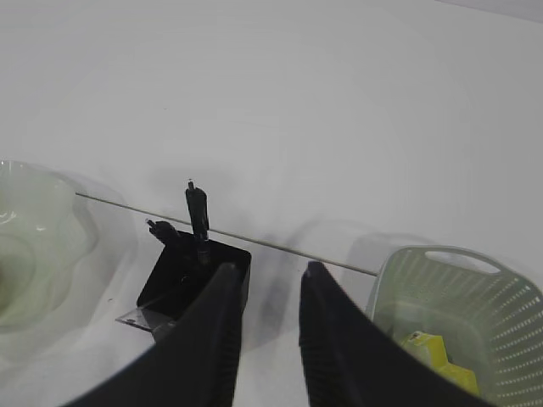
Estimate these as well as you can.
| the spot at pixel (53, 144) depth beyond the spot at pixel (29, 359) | 6.0 inches |
